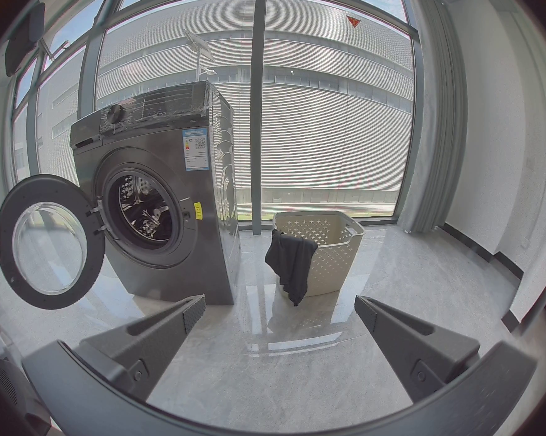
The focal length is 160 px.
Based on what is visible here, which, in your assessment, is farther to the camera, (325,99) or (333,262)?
(325,99)

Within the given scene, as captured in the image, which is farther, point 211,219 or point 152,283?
point 152,283

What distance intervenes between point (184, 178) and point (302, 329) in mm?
696

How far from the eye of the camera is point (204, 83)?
1.014ft

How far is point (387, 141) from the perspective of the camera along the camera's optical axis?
45.68 inches

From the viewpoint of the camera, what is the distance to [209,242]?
504 millimetres

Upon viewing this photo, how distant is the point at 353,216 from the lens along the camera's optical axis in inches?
57.52

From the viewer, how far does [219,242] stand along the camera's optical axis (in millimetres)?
507

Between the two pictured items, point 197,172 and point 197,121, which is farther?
point 197,172

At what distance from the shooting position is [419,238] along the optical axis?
46.14 inches

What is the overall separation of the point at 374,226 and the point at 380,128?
0.904 m

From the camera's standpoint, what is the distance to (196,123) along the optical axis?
13.70 inches

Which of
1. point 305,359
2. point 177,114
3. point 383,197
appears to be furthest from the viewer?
point 383,197

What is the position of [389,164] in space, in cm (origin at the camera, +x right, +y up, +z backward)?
(108.9, 50.4, -125.4)

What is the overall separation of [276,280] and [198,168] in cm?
67.4

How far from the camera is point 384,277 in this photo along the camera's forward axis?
0.806 metres

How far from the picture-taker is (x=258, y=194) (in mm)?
1109

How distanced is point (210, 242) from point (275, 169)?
0.853 metres

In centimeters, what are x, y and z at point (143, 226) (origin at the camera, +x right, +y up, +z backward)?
(-55.7, -3.6, -57.9)

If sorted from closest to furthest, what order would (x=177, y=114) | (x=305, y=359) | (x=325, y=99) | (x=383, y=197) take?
(x=177, y=114) → (x=305, y=359) → (x=325, y=99) → (x=383, y=197)

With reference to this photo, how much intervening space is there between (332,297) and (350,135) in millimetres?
1180

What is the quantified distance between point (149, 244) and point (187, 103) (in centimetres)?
53.9

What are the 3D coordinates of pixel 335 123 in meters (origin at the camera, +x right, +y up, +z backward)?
(0.478, 0.730, -1.076)
